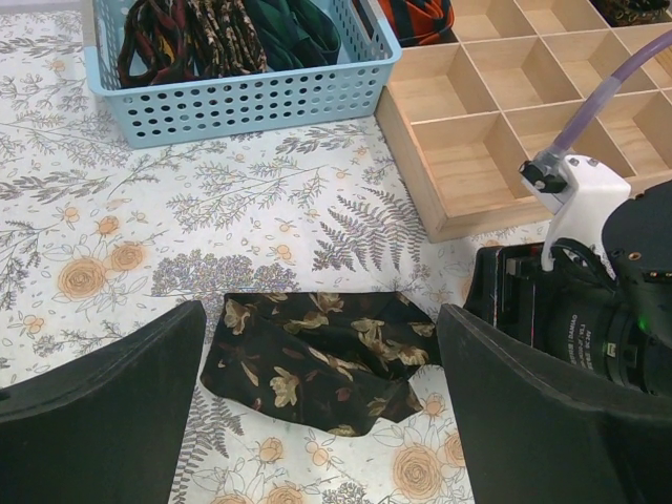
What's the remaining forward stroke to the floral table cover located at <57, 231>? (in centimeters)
About 20.0 cm, forward only.
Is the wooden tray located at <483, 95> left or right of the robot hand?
Easy: right.
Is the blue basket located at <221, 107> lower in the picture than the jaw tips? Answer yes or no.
No.
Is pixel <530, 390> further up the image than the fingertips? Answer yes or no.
No.
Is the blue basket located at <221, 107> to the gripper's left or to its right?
Left, judging by the image.
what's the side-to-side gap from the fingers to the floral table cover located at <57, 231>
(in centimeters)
About 24.8 cm left, I think.
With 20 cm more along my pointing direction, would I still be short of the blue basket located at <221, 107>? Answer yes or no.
yes
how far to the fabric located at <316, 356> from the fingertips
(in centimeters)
roughly 17.4 cm
